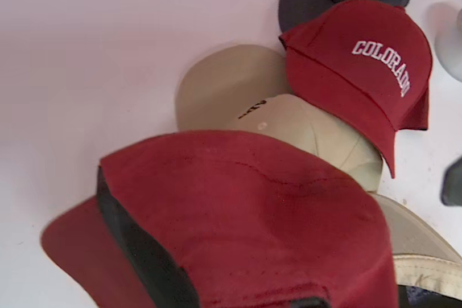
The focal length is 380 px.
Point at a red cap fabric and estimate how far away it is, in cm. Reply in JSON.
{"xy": [359, 56], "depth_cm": 40.7}
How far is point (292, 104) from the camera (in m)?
0.354
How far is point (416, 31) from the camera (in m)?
0.435
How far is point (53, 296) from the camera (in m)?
0.329
